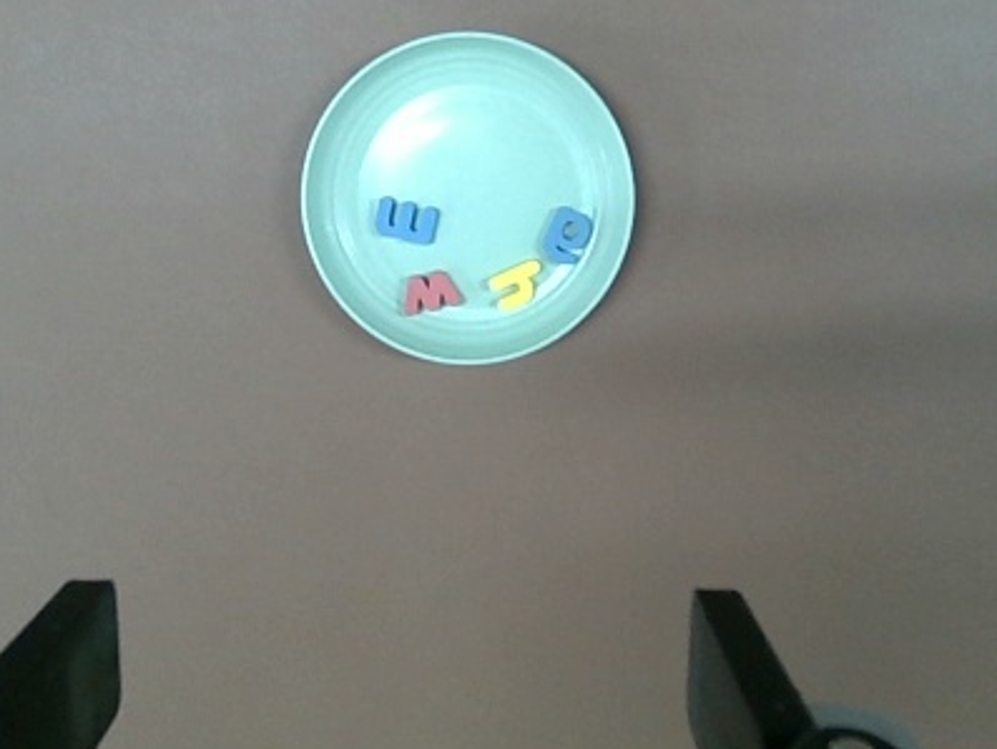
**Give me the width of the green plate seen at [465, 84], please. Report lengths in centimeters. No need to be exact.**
~20 cm.

